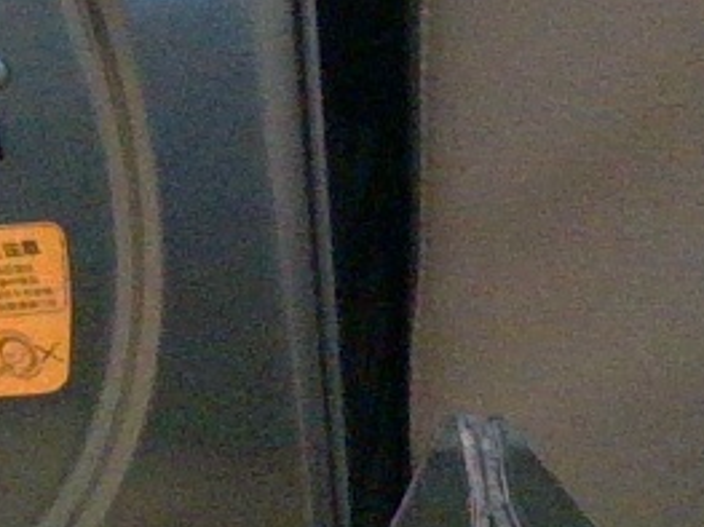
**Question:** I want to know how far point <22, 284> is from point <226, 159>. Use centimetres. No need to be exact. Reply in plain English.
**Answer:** About 7 cm.

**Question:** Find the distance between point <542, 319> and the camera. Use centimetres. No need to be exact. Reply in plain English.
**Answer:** It's 30 cm away.

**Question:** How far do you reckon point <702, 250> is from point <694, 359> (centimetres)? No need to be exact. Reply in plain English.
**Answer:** It comes to 4 cm.

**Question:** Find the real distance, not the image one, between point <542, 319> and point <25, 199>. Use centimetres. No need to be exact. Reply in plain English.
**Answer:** Around 15 cm, point to point.

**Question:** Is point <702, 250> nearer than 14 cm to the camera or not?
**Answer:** no

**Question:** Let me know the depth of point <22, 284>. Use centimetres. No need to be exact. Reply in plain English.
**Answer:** About 30 cm.

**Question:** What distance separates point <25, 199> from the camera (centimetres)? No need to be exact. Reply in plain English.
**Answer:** Roughly 28 cm from the viewpoint.

